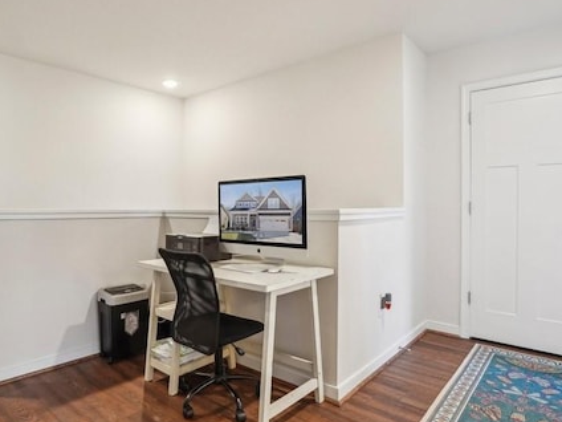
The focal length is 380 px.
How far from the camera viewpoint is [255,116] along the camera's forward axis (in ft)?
12.6

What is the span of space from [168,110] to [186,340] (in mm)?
3044

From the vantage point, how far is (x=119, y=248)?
9.64 ft

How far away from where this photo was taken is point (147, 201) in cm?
406

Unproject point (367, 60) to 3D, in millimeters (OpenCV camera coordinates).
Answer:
(661, -1193, 3166)

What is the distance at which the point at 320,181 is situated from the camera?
3417mm

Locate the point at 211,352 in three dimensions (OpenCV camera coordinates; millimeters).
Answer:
(-359, 712, 1894)

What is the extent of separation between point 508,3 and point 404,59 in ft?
2.18

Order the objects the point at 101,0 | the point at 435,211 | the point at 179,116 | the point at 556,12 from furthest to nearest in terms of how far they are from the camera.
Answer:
the point at 179,116
the point at 435,211
the point at 556,12
the point at 101,0

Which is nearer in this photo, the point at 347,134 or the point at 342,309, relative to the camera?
the point at 342,309

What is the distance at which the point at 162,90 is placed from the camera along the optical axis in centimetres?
412

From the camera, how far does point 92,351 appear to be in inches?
107

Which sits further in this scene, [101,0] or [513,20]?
[513,20]

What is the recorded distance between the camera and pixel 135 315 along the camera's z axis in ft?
9.05

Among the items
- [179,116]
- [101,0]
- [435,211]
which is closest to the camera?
[101,0]

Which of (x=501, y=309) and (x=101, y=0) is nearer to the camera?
(x=101, y=0)

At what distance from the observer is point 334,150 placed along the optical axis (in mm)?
3332

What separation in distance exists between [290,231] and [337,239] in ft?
0.90

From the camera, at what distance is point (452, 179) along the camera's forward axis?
351 cm

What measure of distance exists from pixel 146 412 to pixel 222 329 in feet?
2.05

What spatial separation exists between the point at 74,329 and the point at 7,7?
2248 millimetres

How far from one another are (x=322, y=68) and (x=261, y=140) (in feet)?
2.84

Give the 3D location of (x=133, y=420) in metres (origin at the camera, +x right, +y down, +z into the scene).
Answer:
(-0.79, 1.11, 1.94)
